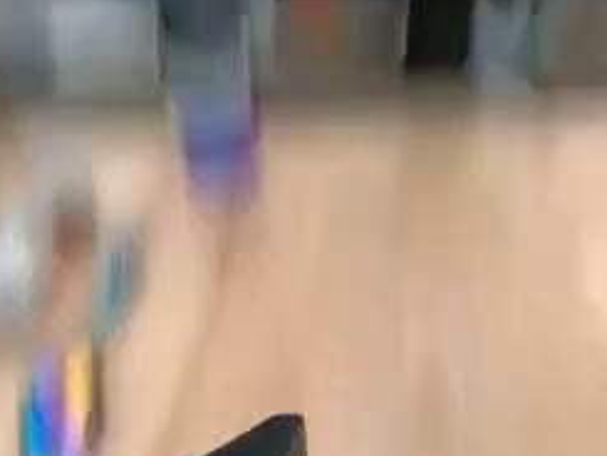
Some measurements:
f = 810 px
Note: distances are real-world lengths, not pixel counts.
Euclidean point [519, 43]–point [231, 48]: 25.7 cm
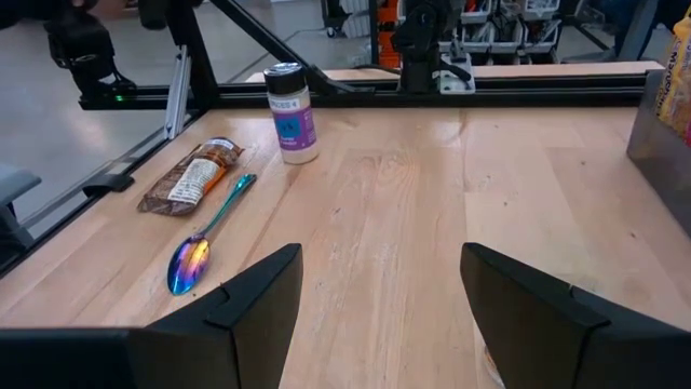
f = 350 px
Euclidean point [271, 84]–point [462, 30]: 189.8 cm
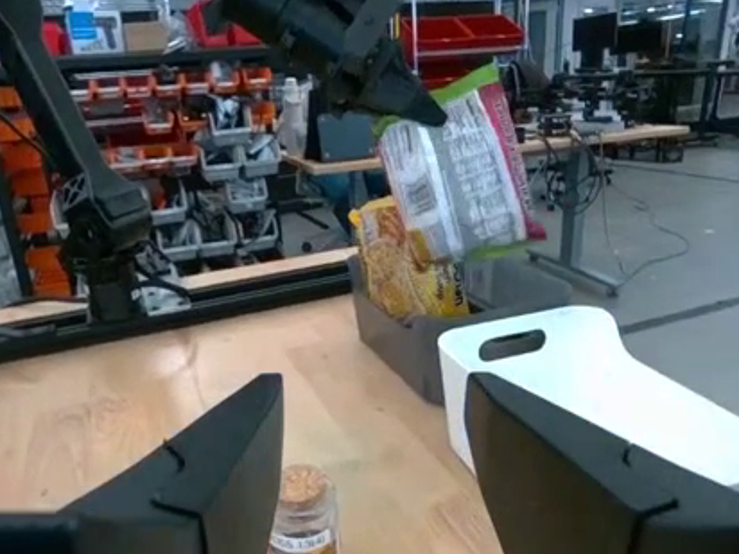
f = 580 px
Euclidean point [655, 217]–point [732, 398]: 227.7 cm
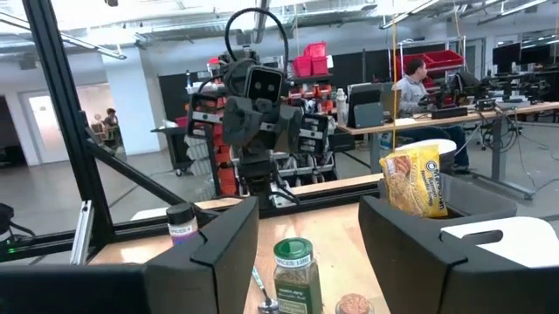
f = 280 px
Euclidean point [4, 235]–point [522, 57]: 590.1 cm
